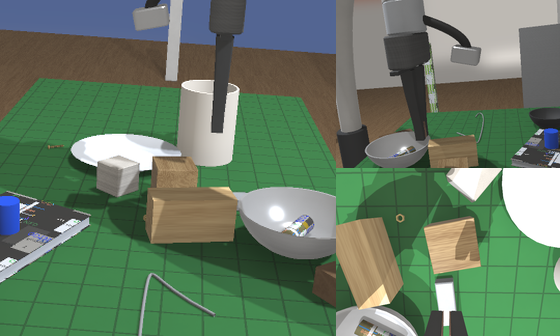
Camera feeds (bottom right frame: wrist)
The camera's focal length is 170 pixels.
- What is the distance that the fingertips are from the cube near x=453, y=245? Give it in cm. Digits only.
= 7.1
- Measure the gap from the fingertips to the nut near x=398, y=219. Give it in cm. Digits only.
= 14.1
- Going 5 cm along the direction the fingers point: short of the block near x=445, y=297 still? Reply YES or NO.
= YES.
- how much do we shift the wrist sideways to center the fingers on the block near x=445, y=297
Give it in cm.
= left 0.2
